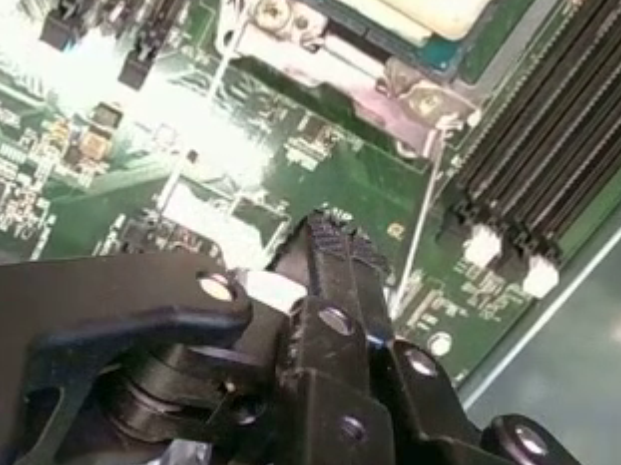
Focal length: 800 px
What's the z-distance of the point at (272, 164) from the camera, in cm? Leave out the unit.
22.7
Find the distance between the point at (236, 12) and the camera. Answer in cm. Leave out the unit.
20.5
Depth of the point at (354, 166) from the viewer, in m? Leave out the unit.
0.228
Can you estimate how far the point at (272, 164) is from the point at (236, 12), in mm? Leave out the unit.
43
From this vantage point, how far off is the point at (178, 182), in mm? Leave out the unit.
229
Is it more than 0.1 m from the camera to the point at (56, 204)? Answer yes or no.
yes
